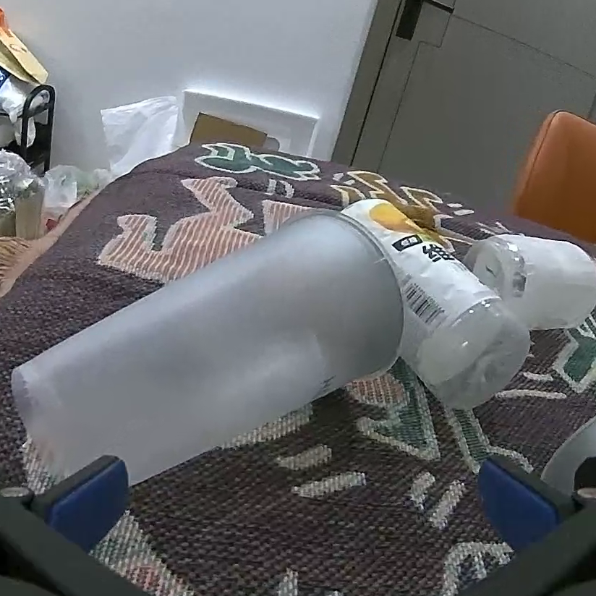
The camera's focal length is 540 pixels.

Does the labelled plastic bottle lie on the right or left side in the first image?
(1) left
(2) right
(2) right
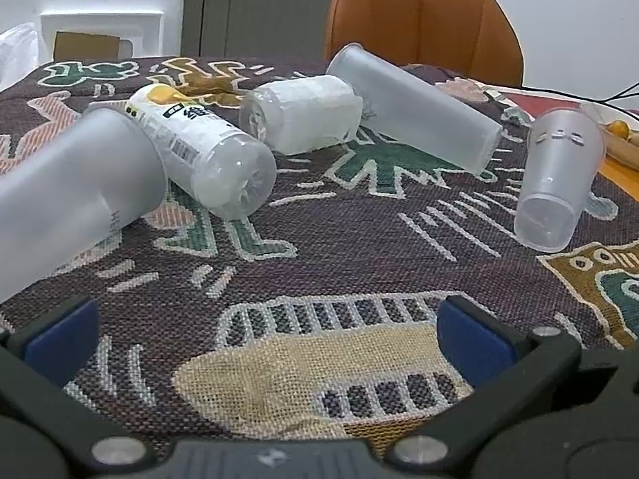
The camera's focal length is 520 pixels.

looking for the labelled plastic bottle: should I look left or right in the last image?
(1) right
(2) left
(2) left
